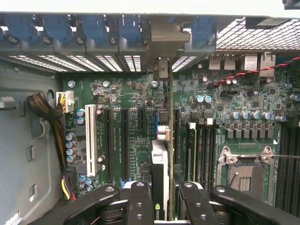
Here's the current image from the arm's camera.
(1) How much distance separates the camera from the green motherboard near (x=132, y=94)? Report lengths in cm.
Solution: It's 22.8 cm away.
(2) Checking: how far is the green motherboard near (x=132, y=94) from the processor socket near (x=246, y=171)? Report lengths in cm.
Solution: roughly 17.9 cm
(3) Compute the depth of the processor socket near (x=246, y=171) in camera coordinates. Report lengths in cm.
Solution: Roughly 24.0 cm.
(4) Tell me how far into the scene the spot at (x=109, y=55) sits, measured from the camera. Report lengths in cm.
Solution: Approximately 12.7 cm.
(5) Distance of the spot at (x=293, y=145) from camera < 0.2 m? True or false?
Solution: False
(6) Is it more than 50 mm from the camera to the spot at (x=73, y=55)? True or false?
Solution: True
